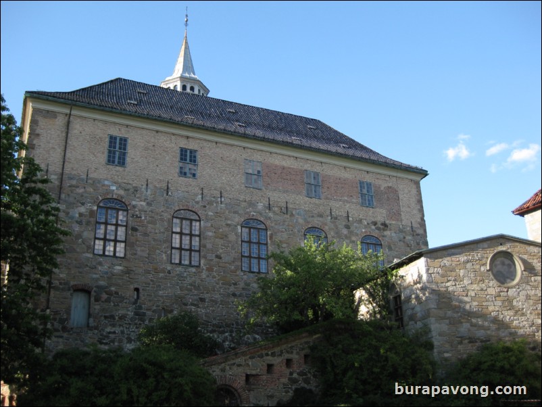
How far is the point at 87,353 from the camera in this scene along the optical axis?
17.8m

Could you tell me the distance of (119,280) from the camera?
2370 centimetres

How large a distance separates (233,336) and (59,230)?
870cm

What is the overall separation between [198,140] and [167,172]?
232 cm

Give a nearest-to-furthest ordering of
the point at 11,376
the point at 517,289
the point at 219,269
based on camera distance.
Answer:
the point at 11,376, the point at 517,289, the point at 219,269

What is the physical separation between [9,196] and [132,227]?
21.7 ft

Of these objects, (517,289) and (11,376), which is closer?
(11,376)

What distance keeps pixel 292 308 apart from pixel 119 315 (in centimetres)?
675

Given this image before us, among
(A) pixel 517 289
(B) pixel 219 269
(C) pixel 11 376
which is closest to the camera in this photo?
(C) pixel 11 376

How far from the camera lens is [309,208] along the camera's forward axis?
29078 millimetres

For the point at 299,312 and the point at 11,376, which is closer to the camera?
the point at 11,376

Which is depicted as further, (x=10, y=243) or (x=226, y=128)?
(x=226, y=128)

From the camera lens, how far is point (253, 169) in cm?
2862

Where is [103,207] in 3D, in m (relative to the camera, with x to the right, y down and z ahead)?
(-6.87, 0.18, 24.72)

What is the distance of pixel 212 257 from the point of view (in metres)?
25.9

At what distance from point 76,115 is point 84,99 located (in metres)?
0.97

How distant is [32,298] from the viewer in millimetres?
18250

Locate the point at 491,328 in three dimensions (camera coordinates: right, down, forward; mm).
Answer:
(7352, 4177, 20125)

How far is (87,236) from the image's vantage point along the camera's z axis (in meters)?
23.9

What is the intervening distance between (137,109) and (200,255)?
732 centimetres

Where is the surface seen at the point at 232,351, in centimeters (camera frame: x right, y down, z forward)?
(-120, 457, 1862)

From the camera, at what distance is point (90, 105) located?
84.6 ft

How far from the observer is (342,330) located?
20281mm
